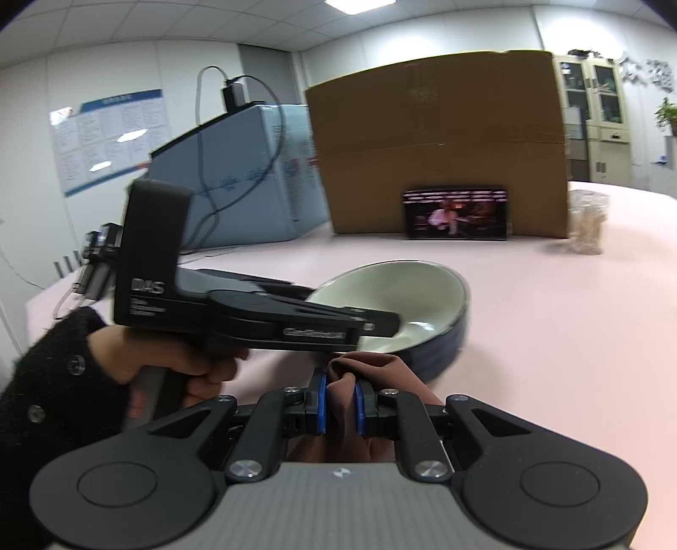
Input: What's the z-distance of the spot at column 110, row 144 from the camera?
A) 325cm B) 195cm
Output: B) 195cm
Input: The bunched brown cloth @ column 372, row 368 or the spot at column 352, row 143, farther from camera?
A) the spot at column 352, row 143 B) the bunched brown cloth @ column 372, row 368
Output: A) the spot at column 352, row 143
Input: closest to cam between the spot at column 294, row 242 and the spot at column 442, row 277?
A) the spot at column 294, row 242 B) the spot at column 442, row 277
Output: B) the spot at column 442, row 277
